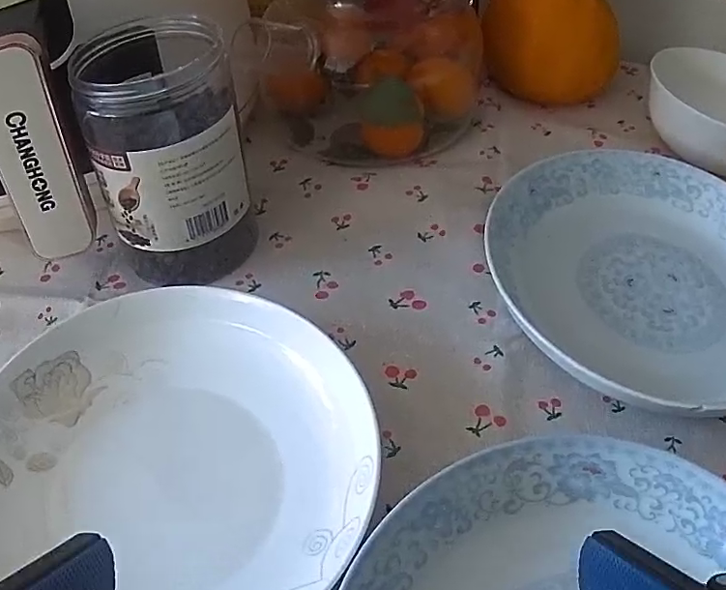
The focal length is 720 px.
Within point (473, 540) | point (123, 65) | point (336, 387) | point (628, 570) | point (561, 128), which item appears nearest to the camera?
point (628, 570)

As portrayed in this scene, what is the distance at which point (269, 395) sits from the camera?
0.950 feet

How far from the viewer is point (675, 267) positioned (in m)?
0.35

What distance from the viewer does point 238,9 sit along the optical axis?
0.38m

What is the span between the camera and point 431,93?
0.40m

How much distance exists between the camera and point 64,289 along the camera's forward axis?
1.152 ft

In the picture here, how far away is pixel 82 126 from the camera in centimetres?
29.2

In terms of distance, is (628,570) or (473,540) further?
(473,540)

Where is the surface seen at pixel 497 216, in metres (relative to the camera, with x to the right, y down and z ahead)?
(0.064, -0.038, 0.341)

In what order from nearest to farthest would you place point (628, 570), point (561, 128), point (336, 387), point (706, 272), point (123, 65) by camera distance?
point (628, 570) → point (336, 387) → point (123, 65) → point (706, 272) → point (561, 128)

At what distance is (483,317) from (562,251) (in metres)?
0.06

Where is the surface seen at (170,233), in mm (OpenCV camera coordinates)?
(-88, -29, 323)

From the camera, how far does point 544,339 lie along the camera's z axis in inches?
11.07

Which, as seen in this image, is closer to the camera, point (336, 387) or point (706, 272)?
point (336, 387)

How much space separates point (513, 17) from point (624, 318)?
21.5 centimetres

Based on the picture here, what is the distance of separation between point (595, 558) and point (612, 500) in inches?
5.28

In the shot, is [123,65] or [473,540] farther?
[123,65]

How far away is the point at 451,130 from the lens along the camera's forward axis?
41.9cm

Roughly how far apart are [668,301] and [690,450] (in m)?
0.08

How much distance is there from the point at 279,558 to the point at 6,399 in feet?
0.45

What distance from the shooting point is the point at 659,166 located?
37.4 centimetres

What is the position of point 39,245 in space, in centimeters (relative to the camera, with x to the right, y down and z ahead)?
(-15.4, -2.6, 32.0)

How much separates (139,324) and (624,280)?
0.23 meters
